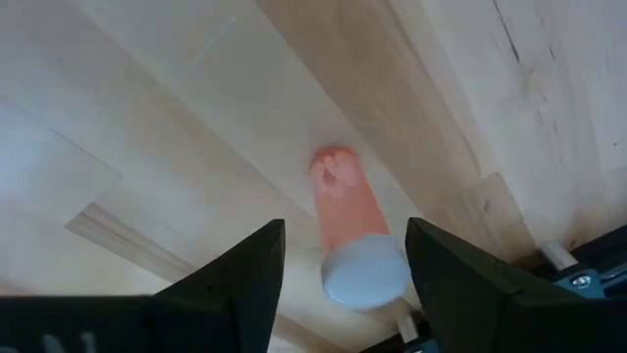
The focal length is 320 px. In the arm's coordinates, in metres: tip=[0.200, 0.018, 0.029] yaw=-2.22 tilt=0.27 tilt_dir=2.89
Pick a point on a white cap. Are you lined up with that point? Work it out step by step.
White cap: pixel (364, 272)
Where the gripper would land: (347, 232)
Gap right in the picture ≈ 0.001 m
Gap up in the picture ≈ 0.003 m
Picture right, in the arm's axes = (cos(yaw), sin(yaw)) = (cos(-2.22), sin(-2.22)) = (-0.605, -0.797)
Picture up, in the arm's axes = (-sin(yaw), cos(yaw)) = (0.797, -0.605)
Move = gap right × picture right + gap up × picture up = 0.001 × (-0.605, -0.797) + 0.003 × (0.797, -0.605) = (0.002, -0.003) m
New position = tip + move = (0.200, 0.018) + (0.002, -0.003) = (0.202, 0.015) m
Length of the move = √(0.002² + (-0.003)²) = 0.004 m
Lined up (within 0.02 m)? 0.004 < 0.02, so yes
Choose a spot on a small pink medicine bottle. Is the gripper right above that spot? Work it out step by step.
Small pink medicine bottle: pixel (341, 205)
Where the gripper would land: (347, 232)
Gap right in the picture ≈ -0.001 m
Gap up in the picture ≈ 0.004 m
Picture right, in the arm's axes = (cos(yaw), sin(yaw)) = (cos(-2.22), sin(-2.22)) = (-0.605, -0.797)
Picture up, in the arm's axes = (-sin(yaw), cos(yaw)) = (0.797, -0.605)
Move = gap right × picture right + gap up × picture up = -0.001 × (-0.605, -0.797) + 0.004 × (0.797, -0.605) = (0.004, -0.002) m
New position = tip + move = (0.200, 0.018) + (0.004, -0.002) = (0.204, 0.016) m
Length of the move = √(0.004² + (-0.002)²) = 0.004 m
Lined up (within 0.02 m)? 0.004 < 0.02, so yes
